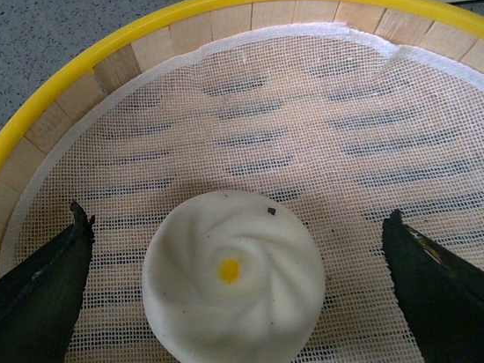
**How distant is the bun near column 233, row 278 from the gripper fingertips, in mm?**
13 millimetres

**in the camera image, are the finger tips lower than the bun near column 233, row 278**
no

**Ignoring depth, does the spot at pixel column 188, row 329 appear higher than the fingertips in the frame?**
no

